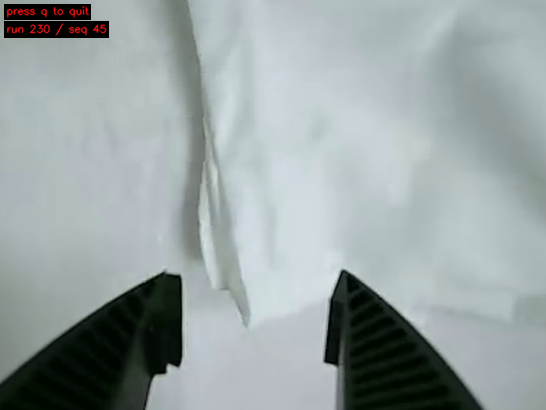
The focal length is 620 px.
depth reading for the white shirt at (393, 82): 7.6 in
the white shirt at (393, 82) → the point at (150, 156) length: 3.1 in
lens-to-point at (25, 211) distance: 7.9 in
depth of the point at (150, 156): 7.7 in
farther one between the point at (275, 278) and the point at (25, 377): the point at (275, 278)
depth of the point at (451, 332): 9.1 in
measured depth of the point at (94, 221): 8.0 in
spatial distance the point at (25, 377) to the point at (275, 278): 5.0 in
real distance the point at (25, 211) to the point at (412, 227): 5.1 in
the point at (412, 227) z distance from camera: 8.4 in
